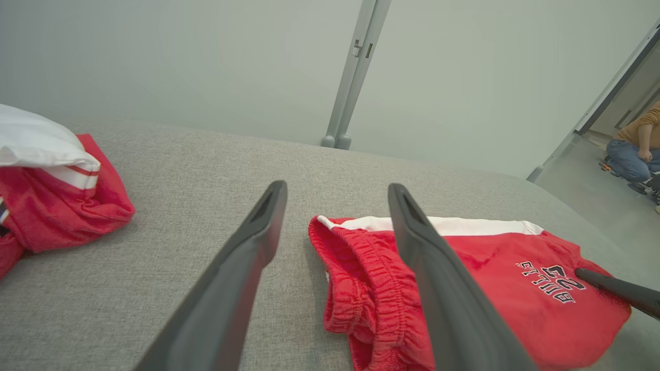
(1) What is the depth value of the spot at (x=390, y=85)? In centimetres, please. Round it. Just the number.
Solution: 68
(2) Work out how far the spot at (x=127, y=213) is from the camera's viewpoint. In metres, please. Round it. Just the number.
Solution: 0.18
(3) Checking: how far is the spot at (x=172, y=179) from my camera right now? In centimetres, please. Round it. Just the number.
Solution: 25
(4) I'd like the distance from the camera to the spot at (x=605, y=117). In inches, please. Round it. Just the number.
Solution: 115
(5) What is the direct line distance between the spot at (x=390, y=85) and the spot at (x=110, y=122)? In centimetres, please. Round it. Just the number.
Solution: 60
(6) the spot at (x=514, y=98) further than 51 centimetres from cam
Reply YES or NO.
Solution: YES
